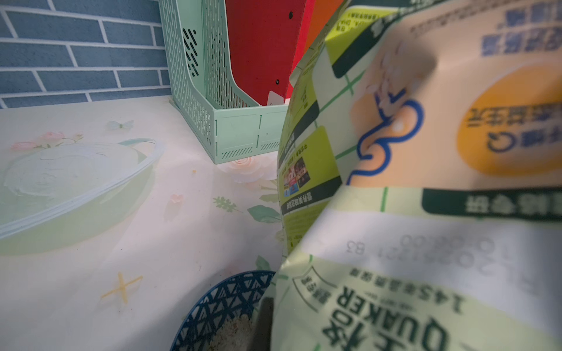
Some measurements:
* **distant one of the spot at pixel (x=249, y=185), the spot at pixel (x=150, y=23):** spot at pixel (x=150, y=23)
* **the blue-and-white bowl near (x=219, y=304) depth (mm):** 153
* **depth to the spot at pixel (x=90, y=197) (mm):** 254
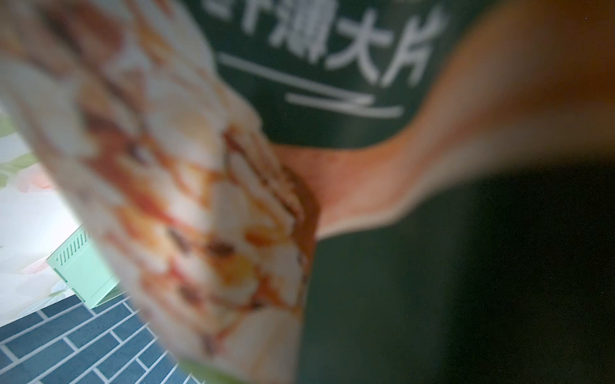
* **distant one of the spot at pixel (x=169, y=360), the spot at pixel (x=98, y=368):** spot at pixel (x=169, y=360)
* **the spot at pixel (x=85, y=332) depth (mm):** 489
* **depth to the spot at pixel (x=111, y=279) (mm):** 317
